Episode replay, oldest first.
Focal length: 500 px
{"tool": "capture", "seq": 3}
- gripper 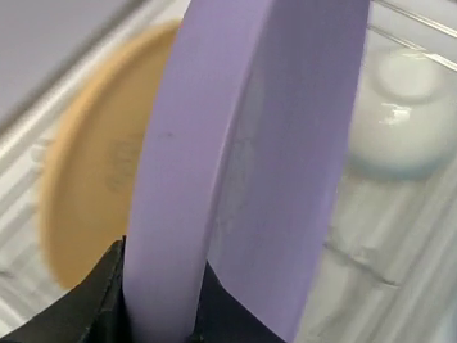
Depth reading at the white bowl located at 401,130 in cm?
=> 40.5
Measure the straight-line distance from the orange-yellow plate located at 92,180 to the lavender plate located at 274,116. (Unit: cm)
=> 13.8
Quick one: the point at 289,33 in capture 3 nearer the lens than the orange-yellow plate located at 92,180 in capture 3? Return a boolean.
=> true
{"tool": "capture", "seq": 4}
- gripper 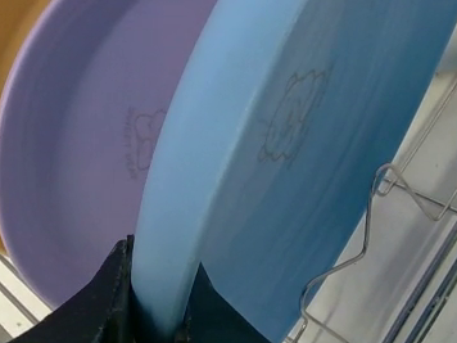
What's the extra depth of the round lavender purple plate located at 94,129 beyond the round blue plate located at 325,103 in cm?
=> 4.2
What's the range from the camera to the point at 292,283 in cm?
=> 22.2
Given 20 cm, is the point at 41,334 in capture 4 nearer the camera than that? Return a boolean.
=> true
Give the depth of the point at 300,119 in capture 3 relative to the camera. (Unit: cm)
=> 23.7
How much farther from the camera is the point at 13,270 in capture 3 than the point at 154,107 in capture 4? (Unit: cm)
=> 15.4
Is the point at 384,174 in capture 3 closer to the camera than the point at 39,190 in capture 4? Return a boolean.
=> false
